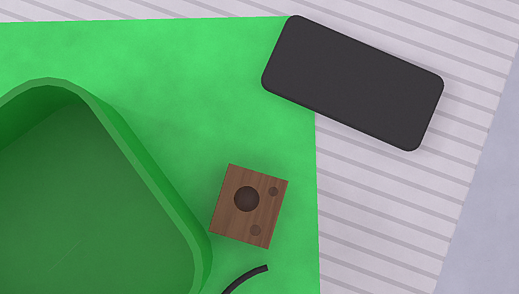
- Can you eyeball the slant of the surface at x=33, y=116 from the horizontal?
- Approx. 90 degrees.
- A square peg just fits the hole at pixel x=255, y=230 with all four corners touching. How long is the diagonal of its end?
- Approx. 0.010 metres.
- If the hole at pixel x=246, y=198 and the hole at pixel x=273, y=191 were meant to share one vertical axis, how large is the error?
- Approx. 0.024 metres.
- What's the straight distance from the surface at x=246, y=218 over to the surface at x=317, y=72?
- Approx. 0.149 metres.
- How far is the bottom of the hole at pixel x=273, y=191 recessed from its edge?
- Approx. 0.004 metres.
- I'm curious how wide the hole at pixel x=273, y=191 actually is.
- Approx. 0.008 metres.
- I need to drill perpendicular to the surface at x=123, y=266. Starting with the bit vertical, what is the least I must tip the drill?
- Approx. 0 degrees.
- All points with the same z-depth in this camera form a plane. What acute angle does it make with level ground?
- Approx. 5 degrees.
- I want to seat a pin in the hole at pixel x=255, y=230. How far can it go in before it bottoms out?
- Approx. 0.003 metres.
